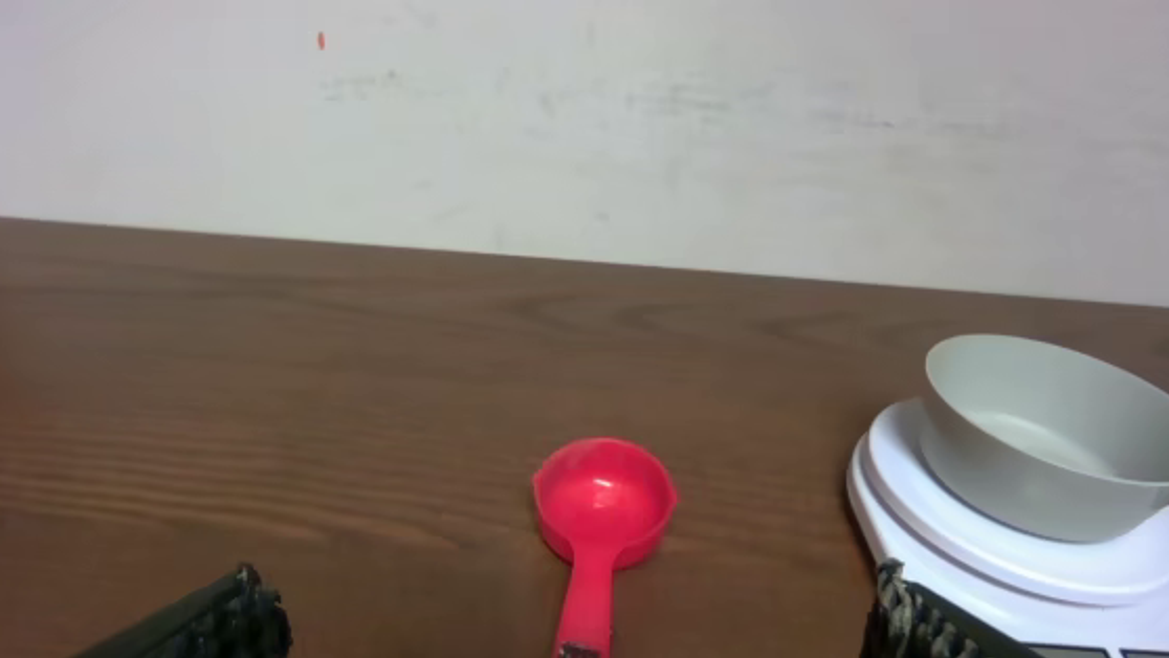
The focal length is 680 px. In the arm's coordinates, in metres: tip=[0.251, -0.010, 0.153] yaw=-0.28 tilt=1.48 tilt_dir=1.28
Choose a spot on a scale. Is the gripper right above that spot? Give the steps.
Scale: at (1123, 610)
Where the gripper would land: below the image
Error right in the image ~ 0.241 m
Error up in the image ~ 0.128 m
Image right, in the arm's axes = (cos(yaw), sin(yaw)) = (cos(-0.28), sin(-0.28)) = (0.961, -0.276)
Image up, in the arm's axes = (-sin(yaw), cos(yaw)) = (0.276, 0.961)
Move = error right * image right + error up * image up = 0.241 * (0.961, -0.276) + 0.128 * (0.276, 0.961) = (0.267, 0.056) m
Target = tip + move = (0.251, -0.010) + (0.267, 0.056) = (0.518, 0.046) m
Distance to move = sqrt(0.267**2 + 0.056**2) = 0.273 m
Lined up (within 0.02 m)? 0.273 >= 0.02, so no
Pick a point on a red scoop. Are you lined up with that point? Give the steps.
Red scoop: at (606, 499)
Where the gripper would land: below the image
Error right in the image ~ 0.024 m
Error up in the image ~ 0.190 m
Image right, in the arm's axes = (cos(yaw), sin(yaw)) = (cos(-0.28), sin(-0.28)) = (0.961, -0.276)
Image up, in the arm's axes = (-sin(yaw), cos(yaw)) = (0.276, 0.961)
Move = error right * image right + error up * image up = 0.024 * (0.961, -0.276) + 0.190 * (0.276, 0.961) = (0.076, 0.176) m
Target = tip + move = (0.251, -0.010) + (0.076, 0.176) = (0.327, 0.166) m
Distance to move = sqrt(0.076**2 + 0.176**2) = 0.192 m
Lined up (within 0.02 m)? 0.192 >= 0.02, so no
